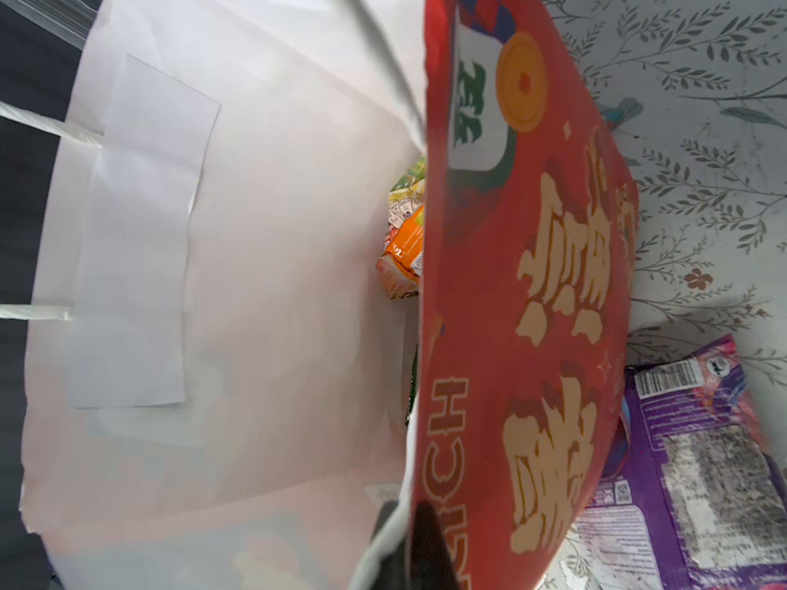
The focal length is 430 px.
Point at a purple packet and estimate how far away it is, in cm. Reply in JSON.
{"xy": [700, 563], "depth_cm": 22.3}
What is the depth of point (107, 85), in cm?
14.7
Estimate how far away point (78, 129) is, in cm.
14.8
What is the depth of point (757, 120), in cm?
29.4
